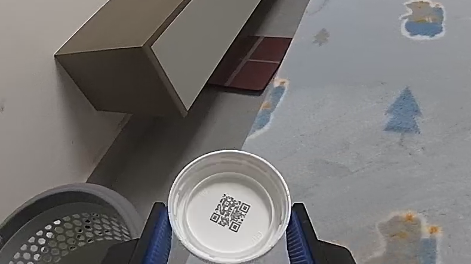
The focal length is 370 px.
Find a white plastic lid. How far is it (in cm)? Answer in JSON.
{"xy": [230, 202], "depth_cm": 12.8}
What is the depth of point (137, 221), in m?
0.291
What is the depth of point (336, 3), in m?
0.445
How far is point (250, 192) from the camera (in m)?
0.129
